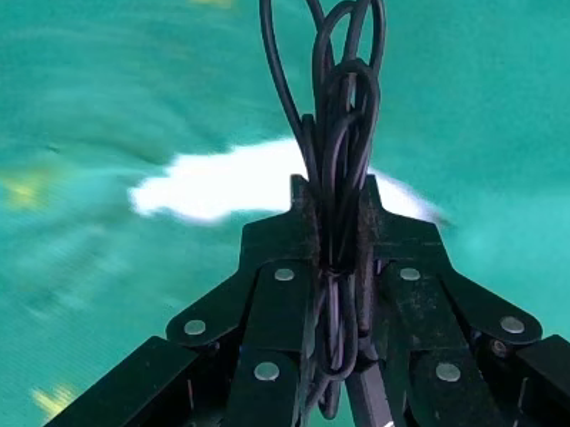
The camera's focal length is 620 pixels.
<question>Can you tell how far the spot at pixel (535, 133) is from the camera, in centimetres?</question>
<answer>22.7 centimetres</answer>
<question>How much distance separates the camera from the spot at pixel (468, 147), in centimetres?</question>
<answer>22.2 centimetres</answer>
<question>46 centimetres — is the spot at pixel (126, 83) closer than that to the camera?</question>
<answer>Yes</answer>
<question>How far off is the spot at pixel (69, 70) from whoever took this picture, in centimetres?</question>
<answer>18.9 centimetres</answer>
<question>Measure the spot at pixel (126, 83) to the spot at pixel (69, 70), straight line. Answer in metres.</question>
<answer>0.017 metres</answer>
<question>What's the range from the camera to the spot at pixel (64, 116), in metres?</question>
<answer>0.191 metres</answer>
